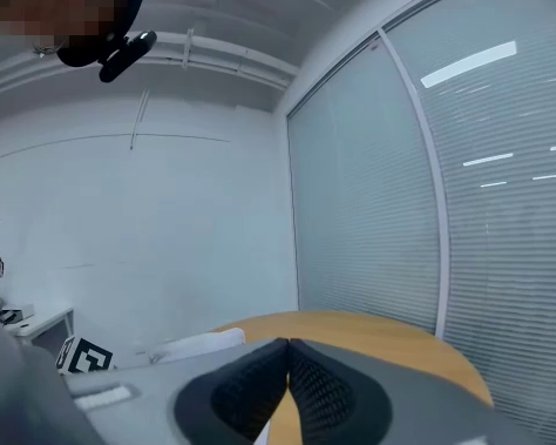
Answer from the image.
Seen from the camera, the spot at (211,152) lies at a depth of 1.638m.
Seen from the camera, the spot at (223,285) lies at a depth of 1.439m.
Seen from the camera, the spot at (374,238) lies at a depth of 0.853m.
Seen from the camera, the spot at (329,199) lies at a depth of 1.186m.
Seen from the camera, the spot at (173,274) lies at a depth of 1.288m.
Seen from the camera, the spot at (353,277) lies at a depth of 0.952m.
